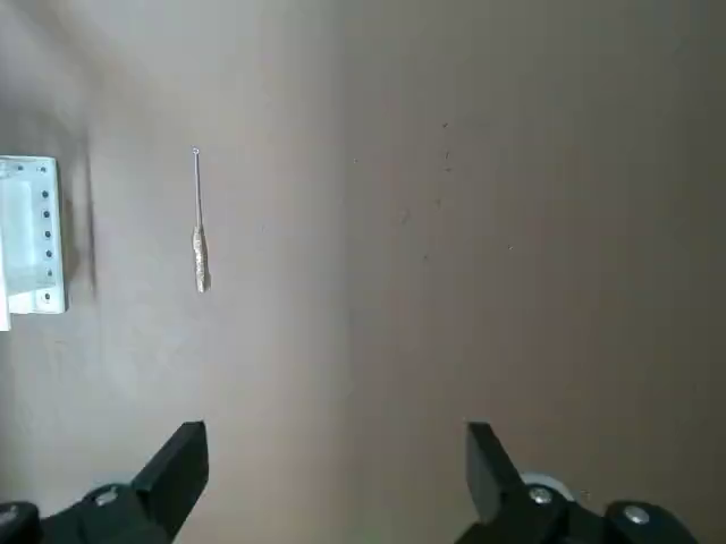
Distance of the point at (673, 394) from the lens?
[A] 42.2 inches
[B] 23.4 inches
[B] 23.4 inches

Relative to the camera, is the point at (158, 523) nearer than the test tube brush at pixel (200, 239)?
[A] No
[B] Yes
[B] Yes

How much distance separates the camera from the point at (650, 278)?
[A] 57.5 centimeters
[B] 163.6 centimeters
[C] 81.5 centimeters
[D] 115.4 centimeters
[A] 57.5 centimeters

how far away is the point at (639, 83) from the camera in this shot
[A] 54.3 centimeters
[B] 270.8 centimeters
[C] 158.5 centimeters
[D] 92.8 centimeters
[A] 54.3 centimeters

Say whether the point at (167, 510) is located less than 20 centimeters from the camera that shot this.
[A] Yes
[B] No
[A] Yes

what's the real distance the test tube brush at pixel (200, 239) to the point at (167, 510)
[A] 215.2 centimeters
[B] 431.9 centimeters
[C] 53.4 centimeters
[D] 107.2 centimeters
[C] 53.4 centimeters

